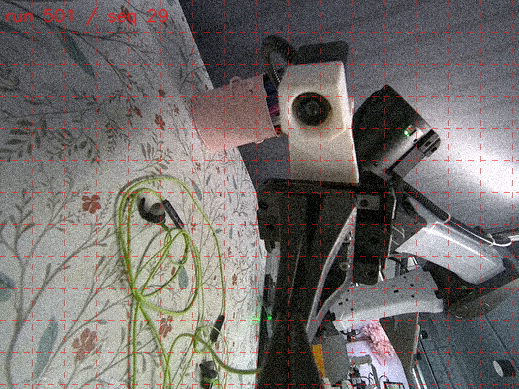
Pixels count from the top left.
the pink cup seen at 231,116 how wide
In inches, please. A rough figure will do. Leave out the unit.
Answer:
5
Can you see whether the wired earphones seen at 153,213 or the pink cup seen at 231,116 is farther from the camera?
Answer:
pink cup
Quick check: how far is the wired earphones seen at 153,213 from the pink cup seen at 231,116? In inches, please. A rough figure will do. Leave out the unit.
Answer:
7
